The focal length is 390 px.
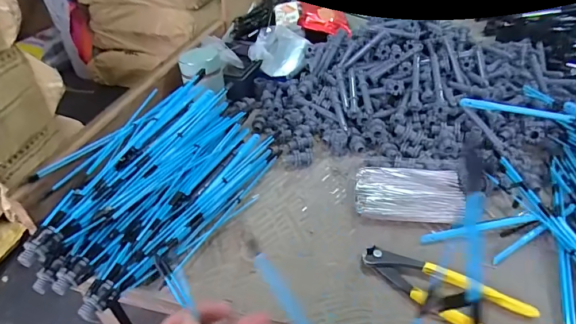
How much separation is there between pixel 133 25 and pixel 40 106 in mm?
811

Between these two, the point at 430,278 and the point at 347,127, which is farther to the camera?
the point at 347,127

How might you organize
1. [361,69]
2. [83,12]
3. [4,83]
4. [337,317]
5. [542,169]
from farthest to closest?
[83,12]
[4,83]
[361,69]
[542,169]
[337,317]

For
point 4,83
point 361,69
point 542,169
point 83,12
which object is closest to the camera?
point 542,169

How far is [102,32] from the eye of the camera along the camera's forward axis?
2099 mm

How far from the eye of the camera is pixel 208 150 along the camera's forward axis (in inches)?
19.91

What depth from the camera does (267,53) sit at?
0.69 m

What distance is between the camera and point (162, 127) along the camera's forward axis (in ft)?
1.60

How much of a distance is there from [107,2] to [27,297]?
4.780ft

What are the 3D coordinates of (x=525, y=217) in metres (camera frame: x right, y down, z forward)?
(0.271, 0.063, 0.445)

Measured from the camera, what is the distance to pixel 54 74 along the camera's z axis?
52.40 inches

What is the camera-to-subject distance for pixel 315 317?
388mm

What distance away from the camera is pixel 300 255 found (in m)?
0.44

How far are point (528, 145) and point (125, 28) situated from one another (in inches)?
79.15

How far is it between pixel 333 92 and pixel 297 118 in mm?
74

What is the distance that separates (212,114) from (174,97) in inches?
2.13

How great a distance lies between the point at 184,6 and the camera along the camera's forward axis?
1.81 m

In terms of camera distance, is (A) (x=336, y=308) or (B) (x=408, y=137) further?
(B) (x=408, y=137)

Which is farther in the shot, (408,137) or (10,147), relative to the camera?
(10,147)

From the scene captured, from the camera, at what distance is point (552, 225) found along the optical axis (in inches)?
16.85

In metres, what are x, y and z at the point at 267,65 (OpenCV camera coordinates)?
(-0.036, -0.169, 0.683)

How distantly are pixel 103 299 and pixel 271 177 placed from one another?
0.26 m

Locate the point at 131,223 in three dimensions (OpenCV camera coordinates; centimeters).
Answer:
(-17.3, 6.9, 43.3)
